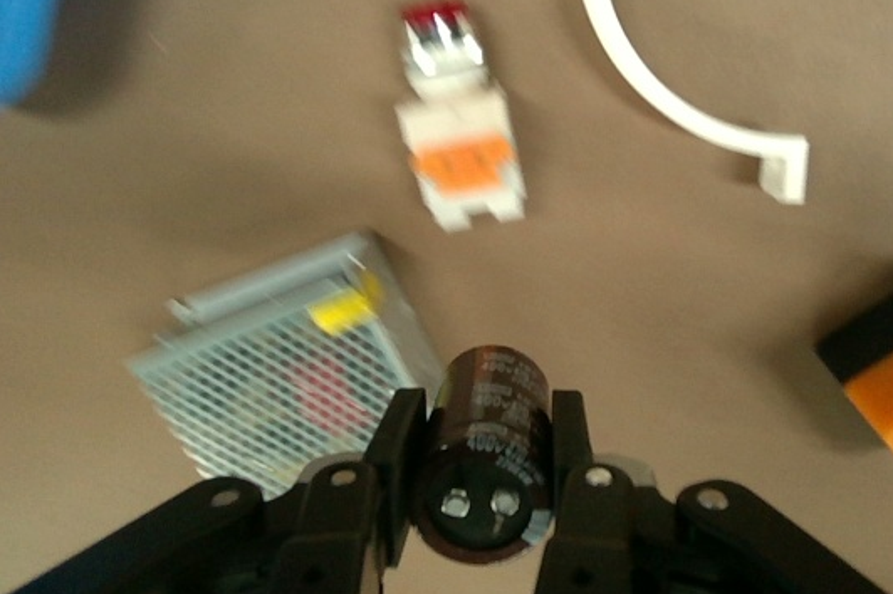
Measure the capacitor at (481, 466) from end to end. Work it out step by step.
Physical size ≈ 4.9 cm
Endpoints: (481, 346), (481, 562)
Size in pixels = 562 - 346 = 216 px
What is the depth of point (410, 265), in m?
0.277
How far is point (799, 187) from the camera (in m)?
0.239
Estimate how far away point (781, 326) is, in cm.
29.0
